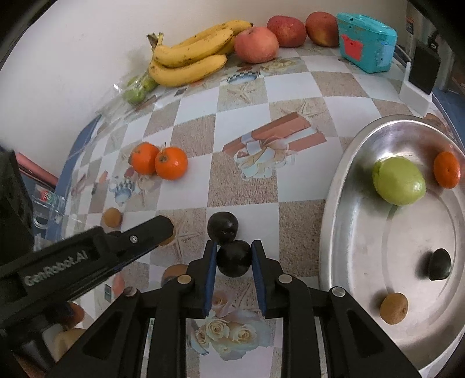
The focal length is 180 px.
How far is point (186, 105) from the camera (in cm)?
23.8
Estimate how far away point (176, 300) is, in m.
0.06
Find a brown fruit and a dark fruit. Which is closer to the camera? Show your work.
Brown fruit: at (112, 217), depth ≈ 19.5 cm
Dark fruit: at (234, 255), depth ≈ 11.9 cm
Comparison: 11.9 < 19.5
Closer to the camera: dark fruit
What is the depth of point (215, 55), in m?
0.23
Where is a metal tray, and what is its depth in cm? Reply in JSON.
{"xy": [377, 246], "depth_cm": 10.4}
